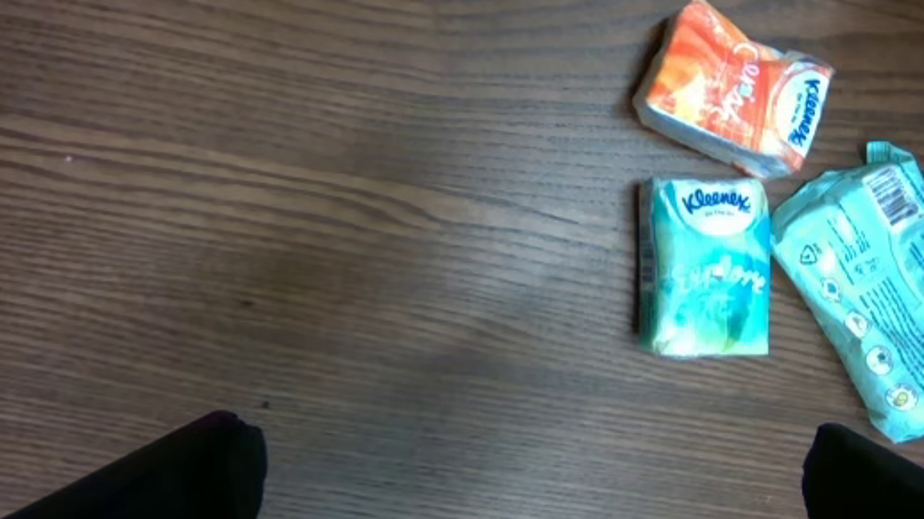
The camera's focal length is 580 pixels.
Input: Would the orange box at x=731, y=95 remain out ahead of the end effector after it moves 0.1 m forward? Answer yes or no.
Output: Yes.
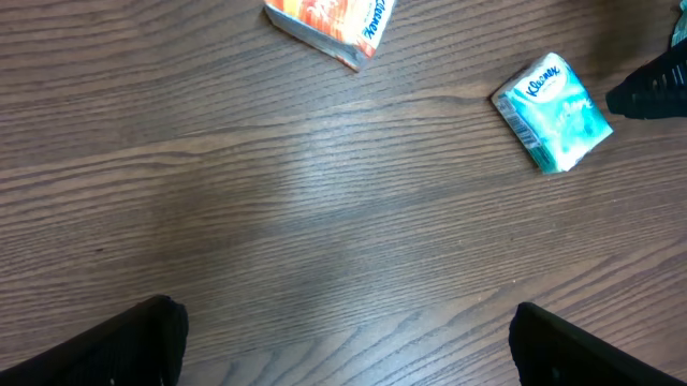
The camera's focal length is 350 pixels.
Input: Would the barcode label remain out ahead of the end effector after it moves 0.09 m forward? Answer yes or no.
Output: Yes.
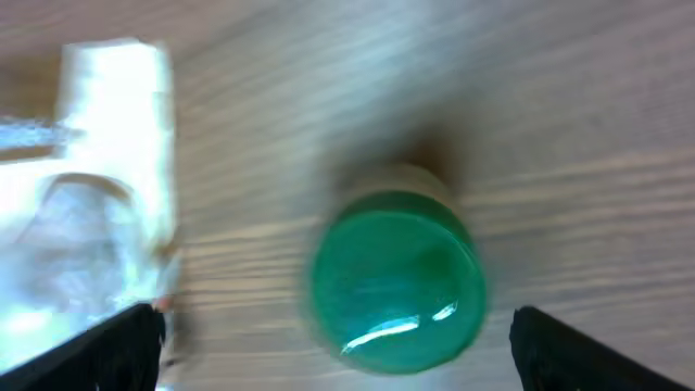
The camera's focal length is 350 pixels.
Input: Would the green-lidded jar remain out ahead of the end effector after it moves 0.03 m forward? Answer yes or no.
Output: No.
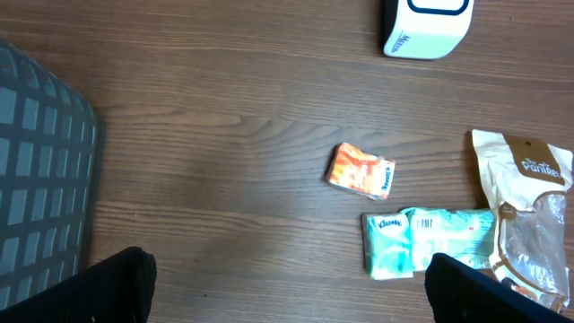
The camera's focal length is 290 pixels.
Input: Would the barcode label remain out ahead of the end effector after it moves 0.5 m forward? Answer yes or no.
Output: No.
